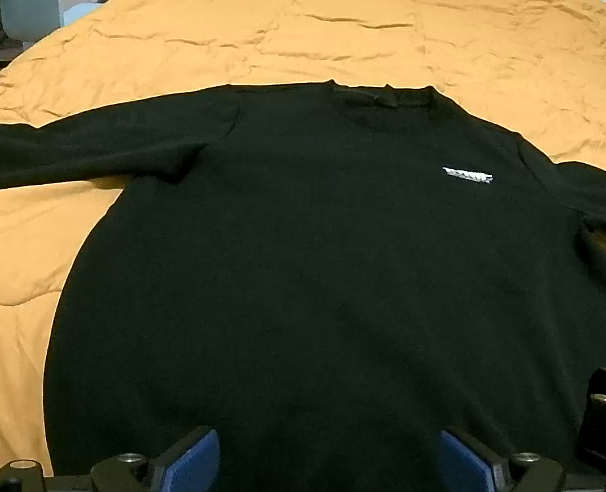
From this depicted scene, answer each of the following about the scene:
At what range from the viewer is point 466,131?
2.104 feet

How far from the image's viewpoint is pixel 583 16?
1.446 m

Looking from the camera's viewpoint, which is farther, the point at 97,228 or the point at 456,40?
the point at 456,40

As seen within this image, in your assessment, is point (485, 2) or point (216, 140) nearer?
point (216, 140)

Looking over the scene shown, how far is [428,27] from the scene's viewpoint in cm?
116.0

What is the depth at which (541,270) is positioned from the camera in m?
0.433

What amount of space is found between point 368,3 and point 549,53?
51.8 cm

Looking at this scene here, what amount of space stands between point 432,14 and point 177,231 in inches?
47.57

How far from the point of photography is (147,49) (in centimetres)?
78.5

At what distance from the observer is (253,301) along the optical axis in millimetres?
339

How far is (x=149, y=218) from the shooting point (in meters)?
0.397

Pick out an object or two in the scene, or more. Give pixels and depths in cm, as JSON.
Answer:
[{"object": "orange quilt", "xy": [391, 11], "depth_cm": 122.6}, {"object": "black long-sleeved sweater", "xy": [326, 287], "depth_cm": 35.9}]

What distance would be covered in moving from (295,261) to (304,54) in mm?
596

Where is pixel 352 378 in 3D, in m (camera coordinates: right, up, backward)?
(0.031, -0.084, -0.304)

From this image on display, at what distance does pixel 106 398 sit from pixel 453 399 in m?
0.222

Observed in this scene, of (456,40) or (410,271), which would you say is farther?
(456,40)

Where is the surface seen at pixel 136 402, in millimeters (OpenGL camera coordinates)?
(-102, -92, -275)

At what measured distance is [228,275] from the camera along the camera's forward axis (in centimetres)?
35.4
